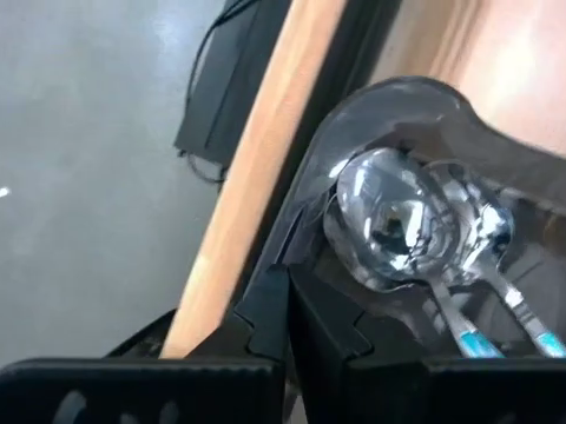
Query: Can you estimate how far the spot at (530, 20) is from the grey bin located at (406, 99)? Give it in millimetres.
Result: approximately 62 mm
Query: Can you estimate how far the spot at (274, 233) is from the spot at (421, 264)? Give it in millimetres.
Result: approximately 57 mm
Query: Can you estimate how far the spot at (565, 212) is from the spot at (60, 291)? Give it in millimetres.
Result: approximately 1095 mm
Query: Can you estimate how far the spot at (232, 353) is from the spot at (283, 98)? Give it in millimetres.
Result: approximately 121 mm
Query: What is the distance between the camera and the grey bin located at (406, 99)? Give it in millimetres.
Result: approximately 142 mm
